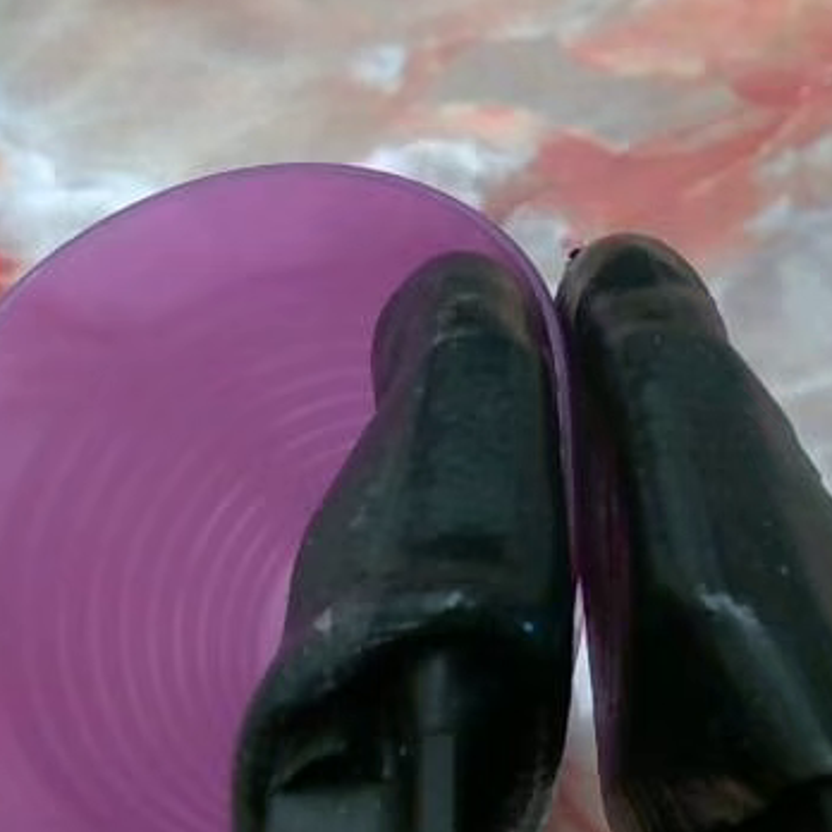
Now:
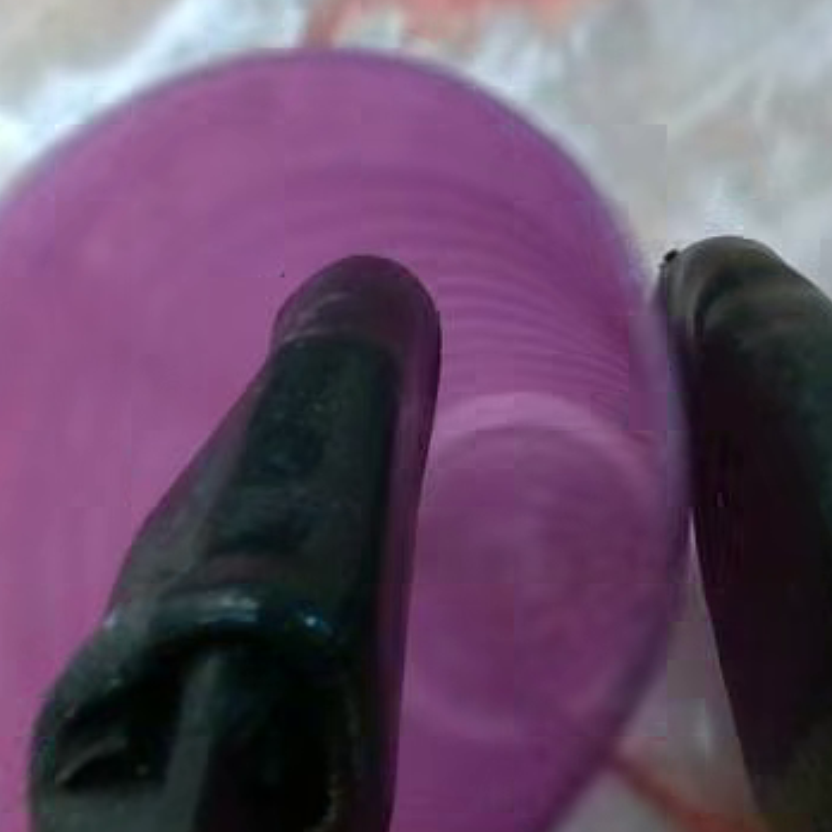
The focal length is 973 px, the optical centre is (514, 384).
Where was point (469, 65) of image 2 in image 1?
hidden
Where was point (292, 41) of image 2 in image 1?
hidden
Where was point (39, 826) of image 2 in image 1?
on the gripper
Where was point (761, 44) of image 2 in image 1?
out of view
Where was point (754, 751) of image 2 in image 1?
on the gripper
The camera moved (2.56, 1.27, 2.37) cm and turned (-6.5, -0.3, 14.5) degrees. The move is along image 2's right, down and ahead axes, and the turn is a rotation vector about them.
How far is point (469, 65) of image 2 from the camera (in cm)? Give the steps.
Match in image 1: hidden, so can't triangulate
Estimated depth: about 20.6 cm
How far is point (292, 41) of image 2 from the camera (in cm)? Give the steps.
Match in image 1: hidden, so can't triangulate
Estimated depth: about 22.1 cm
